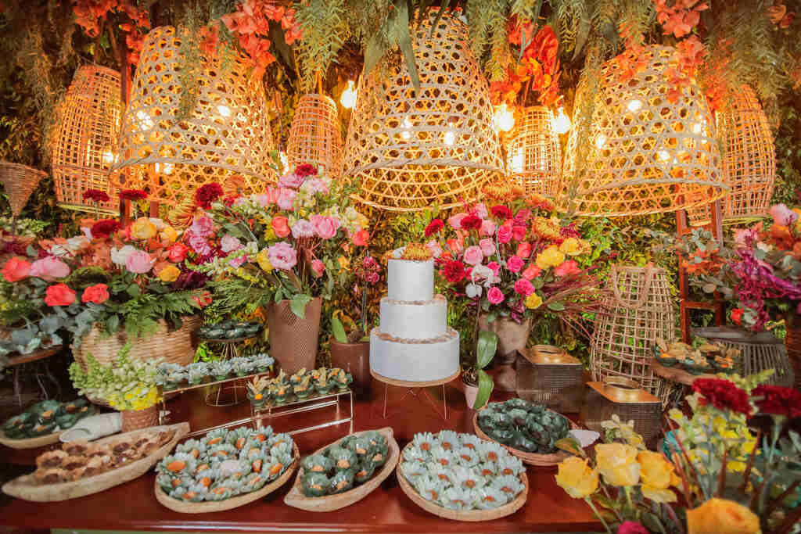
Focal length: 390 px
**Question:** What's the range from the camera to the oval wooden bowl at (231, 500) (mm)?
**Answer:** The depth is 866 millimeters.

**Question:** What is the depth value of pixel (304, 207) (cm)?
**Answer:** Its depth is about 129.4 centimeters.

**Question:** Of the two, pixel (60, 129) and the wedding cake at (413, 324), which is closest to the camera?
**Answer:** That would be the wedding cake at (413, 324).

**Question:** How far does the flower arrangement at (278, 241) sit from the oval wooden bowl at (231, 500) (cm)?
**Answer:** I'd say 77.0 centimeters.

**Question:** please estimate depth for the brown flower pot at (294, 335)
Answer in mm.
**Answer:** 1373 millimeters or so.

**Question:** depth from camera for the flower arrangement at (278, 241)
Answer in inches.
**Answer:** The flower arrangement at (278, 241) sits about 52.6 inches away.

